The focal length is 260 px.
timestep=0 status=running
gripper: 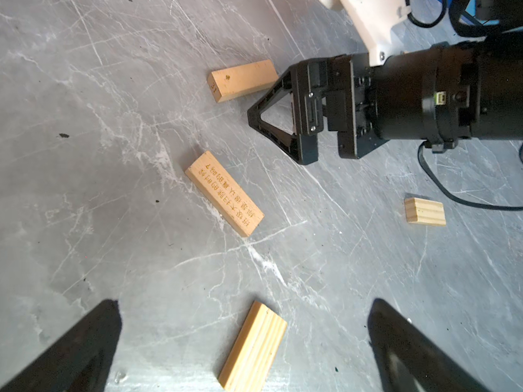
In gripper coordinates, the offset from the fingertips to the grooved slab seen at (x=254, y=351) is 0.3 in to the right, 4.8 in down and 2.2 in forward.
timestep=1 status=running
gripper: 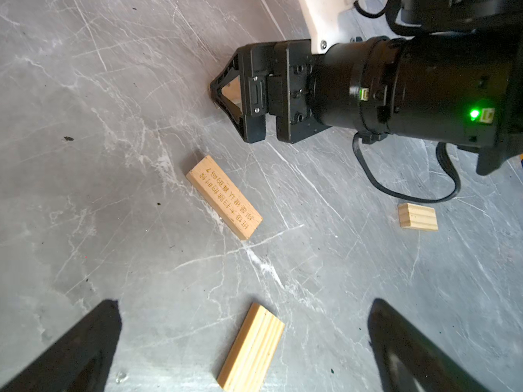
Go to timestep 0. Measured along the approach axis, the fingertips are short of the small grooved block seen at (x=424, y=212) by 8.2 in.
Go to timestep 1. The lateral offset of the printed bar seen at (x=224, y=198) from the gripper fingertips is 0.6 in to the left.
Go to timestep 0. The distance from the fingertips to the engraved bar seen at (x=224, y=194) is 5.2 in.
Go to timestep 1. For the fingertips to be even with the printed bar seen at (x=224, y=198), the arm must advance 5.1 in.
